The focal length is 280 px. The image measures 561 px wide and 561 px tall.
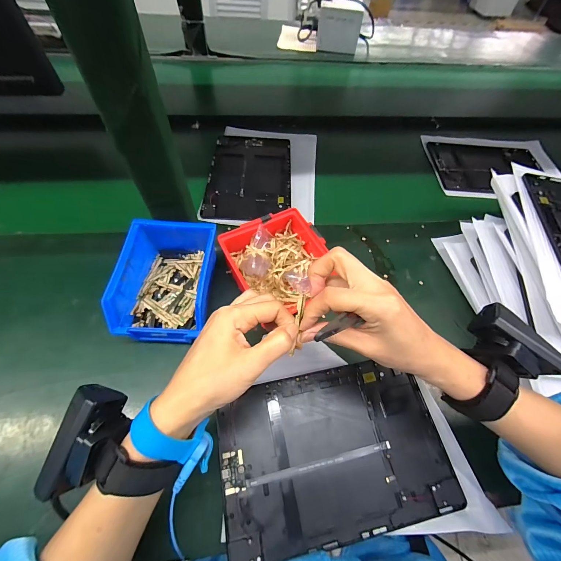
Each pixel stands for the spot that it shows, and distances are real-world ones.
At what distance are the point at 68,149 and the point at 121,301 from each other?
0.599m

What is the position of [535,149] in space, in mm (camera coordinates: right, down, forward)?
(573, -295, 603)

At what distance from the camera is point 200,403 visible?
196 mm

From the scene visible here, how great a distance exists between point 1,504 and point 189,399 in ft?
0.828

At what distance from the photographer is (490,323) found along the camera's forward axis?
0.784 ft

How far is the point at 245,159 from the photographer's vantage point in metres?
0.552

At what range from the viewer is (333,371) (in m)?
0.339

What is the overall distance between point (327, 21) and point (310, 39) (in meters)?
0.107

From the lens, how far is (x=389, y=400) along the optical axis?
32.4 cm

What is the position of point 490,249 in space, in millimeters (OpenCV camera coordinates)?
(297, -44, 384)

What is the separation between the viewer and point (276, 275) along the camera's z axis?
1.243ft

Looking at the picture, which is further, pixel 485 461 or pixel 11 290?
pixel 11 290

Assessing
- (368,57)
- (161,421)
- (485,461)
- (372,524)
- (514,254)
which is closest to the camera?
(161,421)

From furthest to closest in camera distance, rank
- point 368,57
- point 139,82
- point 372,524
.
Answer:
point 368,57
point 372,524
point 139,82

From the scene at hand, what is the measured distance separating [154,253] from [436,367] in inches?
14.44

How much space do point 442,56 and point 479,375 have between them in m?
1.120

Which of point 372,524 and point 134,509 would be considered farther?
point 372,524

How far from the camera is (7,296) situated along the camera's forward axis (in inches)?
14.70

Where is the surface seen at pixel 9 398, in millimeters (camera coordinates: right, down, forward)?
(-301, 131, 316)

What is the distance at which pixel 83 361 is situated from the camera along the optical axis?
340mm

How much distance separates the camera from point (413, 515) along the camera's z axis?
0.274 metres

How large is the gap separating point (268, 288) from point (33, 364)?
29.4 centimetres

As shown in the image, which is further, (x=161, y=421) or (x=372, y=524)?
(x=372, y=524)
